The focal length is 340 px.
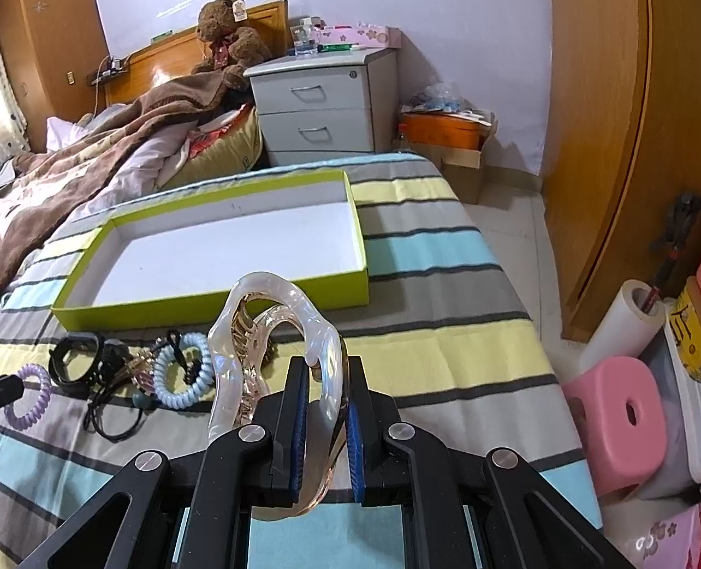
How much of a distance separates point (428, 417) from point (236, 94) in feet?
3.997

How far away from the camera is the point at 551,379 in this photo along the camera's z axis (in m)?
0.175

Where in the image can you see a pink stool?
[617, 419]

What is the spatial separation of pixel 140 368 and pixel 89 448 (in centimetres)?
7.3

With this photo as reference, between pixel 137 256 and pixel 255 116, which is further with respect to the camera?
pixel 255 116

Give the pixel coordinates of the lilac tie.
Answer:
[31,406]

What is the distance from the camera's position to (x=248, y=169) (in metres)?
1.038

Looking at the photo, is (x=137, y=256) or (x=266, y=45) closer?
(x=137, y=256)

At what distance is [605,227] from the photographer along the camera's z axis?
0.534m

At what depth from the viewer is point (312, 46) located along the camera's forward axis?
0.958 m

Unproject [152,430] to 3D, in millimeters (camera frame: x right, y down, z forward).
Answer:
(-123, 93, 171)

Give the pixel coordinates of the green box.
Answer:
(215, 294)

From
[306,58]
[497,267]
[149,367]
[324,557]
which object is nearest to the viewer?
[324,557]

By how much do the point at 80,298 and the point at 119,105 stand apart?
196.4 cm

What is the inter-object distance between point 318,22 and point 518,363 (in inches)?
57.58

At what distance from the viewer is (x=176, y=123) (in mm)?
850

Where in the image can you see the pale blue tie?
(183, 373)

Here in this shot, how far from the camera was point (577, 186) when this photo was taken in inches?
27.85

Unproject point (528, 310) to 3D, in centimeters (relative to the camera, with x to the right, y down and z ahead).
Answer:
(49.9, 7.1, 84.2)

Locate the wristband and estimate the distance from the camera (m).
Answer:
(76, 359), 0.210 m

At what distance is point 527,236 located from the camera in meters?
1.069

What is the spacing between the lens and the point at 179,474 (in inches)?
2.39
